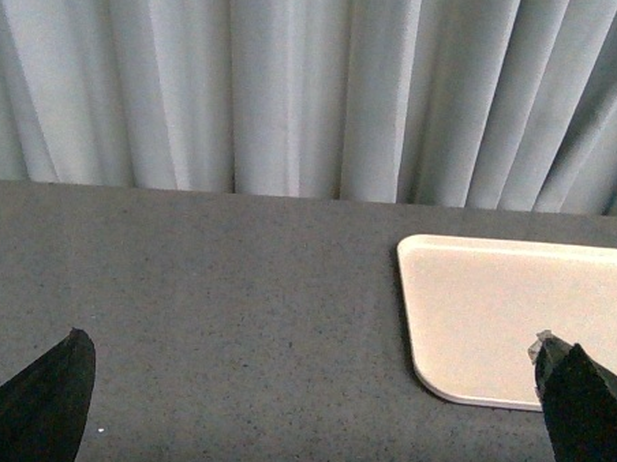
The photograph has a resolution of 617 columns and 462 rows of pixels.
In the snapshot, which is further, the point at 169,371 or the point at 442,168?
the point at 442,168

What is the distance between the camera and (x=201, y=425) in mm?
369

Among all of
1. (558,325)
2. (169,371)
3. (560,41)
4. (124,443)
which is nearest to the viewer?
(124,443)

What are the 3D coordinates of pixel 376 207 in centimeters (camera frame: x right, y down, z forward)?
(8.2, -2.8, 68.1)

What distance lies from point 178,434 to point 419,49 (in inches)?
17.89

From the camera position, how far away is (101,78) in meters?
0.63

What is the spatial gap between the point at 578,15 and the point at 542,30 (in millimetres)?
34

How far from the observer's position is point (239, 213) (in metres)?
0.65

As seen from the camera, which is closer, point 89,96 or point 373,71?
point 373,71

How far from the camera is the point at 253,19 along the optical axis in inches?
22.04

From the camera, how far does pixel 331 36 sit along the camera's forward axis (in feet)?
1.99

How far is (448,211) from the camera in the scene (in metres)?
0.68

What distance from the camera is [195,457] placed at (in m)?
0.35

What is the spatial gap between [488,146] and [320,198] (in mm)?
212

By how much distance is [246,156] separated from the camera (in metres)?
0.66

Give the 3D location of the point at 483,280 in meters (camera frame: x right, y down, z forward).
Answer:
(0.170, 0.048, 0.547)

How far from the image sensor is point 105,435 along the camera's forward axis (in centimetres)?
35.6

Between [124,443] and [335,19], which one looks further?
[335,19]

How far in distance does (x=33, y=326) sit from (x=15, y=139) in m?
0.33

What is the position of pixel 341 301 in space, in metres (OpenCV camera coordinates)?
(0.030, 0.065, 0.503)

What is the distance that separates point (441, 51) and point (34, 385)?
59.7 cm

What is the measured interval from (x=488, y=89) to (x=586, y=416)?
550 mm

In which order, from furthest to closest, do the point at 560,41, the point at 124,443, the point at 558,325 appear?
the point at 560,41, the point at 558,325, the point at 124,443
